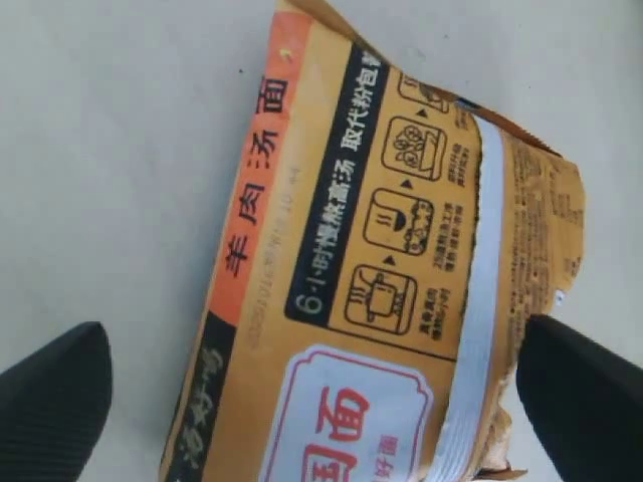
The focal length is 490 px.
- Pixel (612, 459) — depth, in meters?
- 0.087 m.
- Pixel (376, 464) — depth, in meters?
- 0.126 m.
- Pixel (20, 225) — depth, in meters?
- 0.130 m.
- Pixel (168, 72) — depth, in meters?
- 0.142 m.
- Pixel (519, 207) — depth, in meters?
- 0.146 m.
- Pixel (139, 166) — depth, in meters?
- 0.142 m.
